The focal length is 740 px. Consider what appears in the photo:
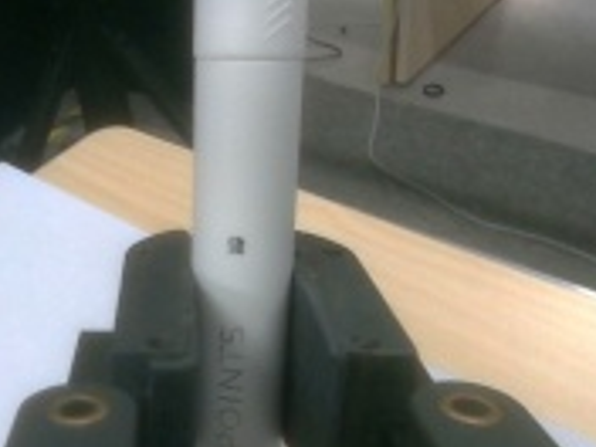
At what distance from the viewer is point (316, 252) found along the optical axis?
9.9cm

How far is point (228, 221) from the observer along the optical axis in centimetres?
8.7

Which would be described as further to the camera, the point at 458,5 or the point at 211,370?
the point at 458,5

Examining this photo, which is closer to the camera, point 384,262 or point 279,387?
point 279,387

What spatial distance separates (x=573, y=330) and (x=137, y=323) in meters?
0.34

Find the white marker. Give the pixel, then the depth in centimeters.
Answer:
(248, 171), 8.6 centimeters

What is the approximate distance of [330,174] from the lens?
1.72 meters

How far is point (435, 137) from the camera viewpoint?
5.495 ft

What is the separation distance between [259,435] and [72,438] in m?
0.04

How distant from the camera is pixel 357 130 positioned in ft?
5.58

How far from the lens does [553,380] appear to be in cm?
36.0

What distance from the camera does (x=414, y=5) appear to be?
1702 mm

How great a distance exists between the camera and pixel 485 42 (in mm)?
1978

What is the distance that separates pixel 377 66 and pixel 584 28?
539 millimetres

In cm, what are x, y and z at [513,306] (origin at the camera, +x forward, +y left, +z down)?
(39.8, -10.7, 4.3)

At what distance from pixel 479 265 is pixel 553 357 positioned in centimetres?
6.9

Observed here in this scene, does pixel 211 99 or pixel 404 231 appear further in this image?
pixel 404 231

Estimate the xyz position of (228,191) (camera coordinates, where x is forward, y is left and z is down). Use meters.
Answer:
(0.087, 0.008, -0.004)
